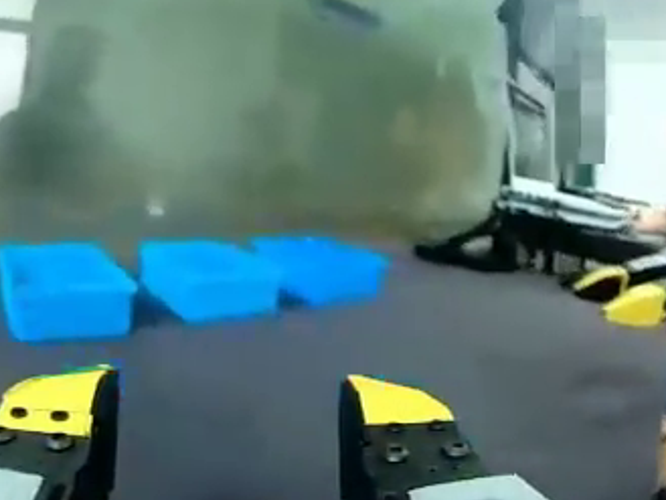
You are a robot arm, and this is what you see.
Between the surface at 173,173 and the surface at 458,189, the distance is 900 mm.
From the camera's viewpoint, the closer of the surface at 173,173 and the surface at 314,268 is the surface at 314,268.
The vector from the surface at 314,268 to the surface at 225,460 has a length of 321 mm.
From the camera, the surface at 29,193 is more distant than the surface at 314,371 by 144 mm.
